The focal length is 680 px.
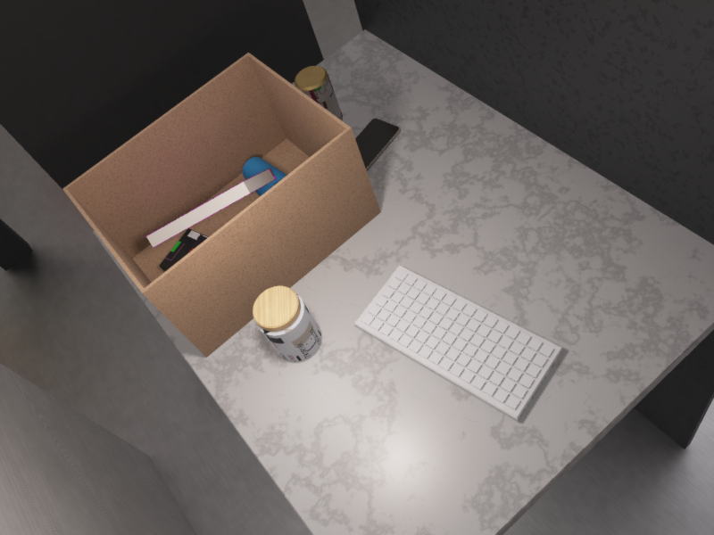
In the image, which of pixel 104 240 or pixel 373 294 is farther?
pixel 373 294

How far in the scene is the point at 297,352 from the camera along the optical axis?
1.076 meters

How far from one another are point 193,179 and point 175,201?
2.11 inches

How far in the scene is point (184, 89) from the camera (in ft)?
5.530

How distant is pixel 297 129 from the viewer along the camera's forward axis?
1280mm

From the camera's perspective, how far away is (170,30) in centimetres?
157.1

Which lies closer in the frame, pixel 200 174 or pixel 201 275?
pixel 201 275

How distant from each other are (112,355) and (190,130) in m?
1.222

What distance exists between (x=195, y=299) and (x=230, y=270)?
69 mm

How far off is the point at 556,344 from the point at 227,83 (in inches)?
28.47

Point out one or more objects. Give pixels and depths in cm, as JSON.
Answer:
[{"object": "jar", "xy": [286, 324], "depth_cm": 101.2}, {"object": "book", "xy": [211, 207], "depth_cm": 111.5}, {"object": "keyboard", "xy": [460, 341], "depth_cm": 103.9}]

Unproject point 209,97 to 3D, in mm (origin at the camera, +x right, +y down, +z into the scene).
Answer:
(-264, -304, 1212)

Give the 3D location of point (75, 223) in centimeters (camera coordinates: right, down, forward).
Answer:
(-107.2, -16.8, 258.6)

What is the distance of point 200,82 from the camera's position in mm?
1702

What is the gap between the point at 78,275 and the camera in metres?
2.438

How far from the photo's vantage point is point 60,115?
1.526 meters

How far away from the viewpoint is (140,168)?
1.207 meters
